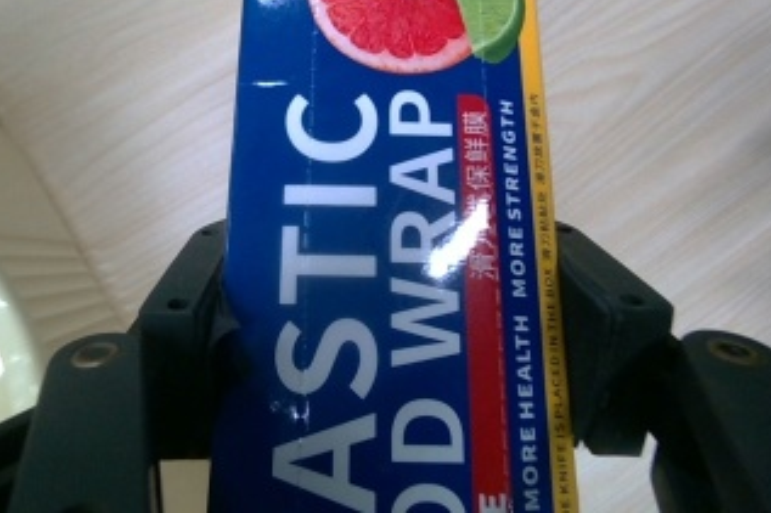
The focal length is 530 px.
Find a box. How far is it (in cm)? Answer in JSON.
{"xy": [387, 244], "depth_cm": 8.6}
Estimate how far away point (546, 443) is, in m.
0.078
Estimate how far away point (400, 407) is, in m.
0.079
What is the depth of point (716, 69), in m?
0.346
